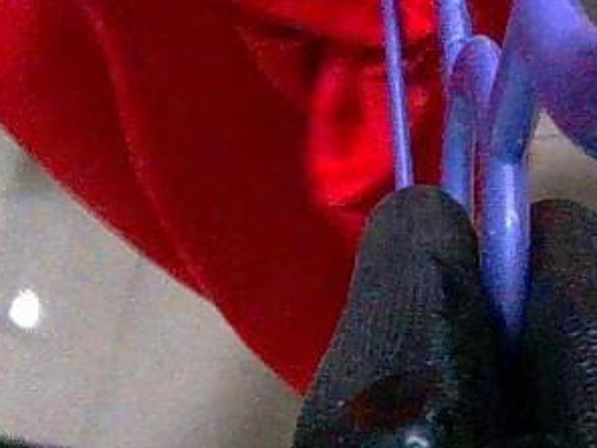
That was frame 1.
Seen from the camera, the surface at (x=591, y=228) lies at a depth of 0.08 m.
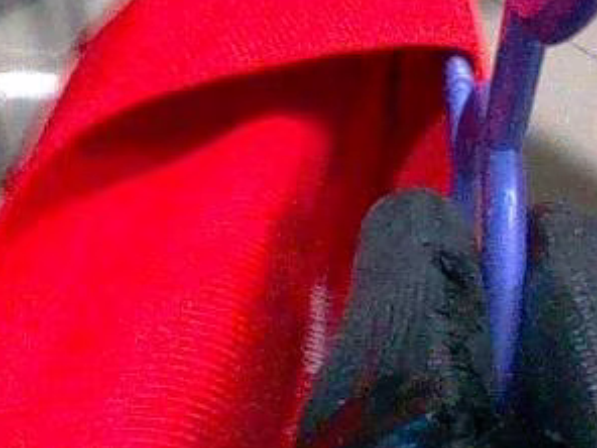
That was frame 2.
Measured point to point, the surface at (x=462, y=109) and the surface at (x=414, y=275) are 0.04 m apart.
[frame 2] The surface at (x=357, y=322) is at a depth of 0.07 m.
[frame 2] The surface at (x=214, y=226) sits 0.14 m from the camera.
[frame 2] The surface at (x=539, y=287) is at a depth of 0.07 m.
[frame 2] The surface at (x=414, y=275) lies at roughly 0.07 m from the camera.
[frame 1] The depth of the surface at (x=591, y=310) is 0.07 m.
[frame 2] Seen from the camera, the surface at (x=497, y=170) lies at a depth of 0.08 m.
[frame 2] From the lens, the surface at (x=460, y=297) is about 0.07 m away.
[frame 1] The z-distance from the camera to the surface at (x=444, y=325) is 0.06 m.
